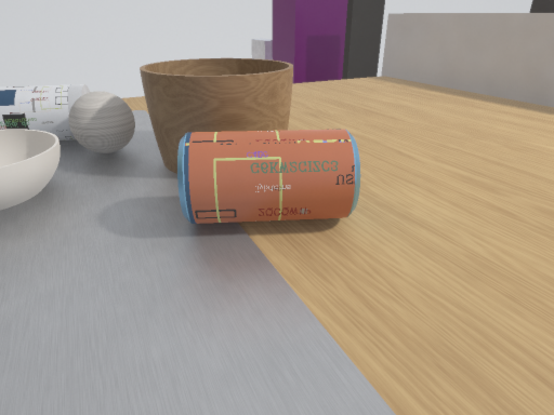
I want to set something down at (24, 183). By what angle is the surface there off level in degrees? 66°
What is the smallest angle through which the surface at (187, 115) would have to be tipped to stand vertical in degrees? 5°
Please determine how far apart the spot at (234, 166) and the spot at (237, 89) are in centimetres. 10.4 centimetres
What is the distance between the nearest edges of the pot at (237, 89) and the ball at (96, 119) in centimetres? 3.1 centimetres
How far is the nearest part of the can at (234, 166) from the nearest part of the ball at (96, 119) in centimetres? 14.6 centimetres
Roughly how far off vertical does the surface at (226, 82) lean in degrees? 1°
